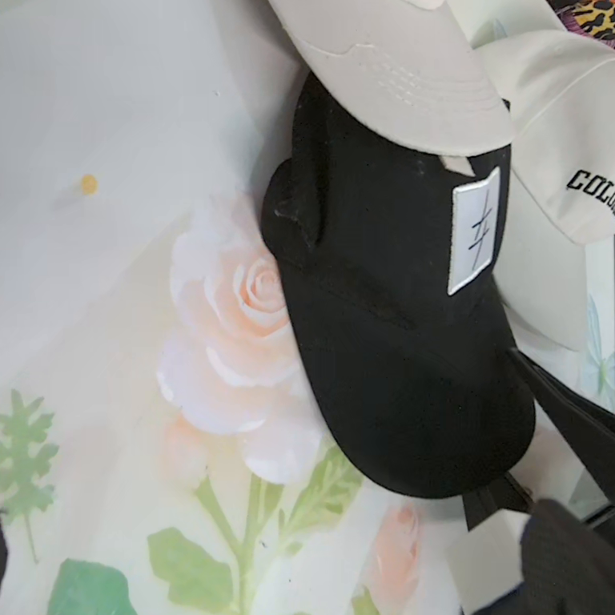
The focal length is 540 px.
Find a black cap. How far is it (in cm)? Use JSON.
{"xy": [384, 231], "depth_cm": 22.6}
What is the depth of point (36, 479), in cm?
16.7
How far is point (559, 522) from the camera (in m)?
0.086
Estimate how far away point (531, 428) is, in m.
0.309
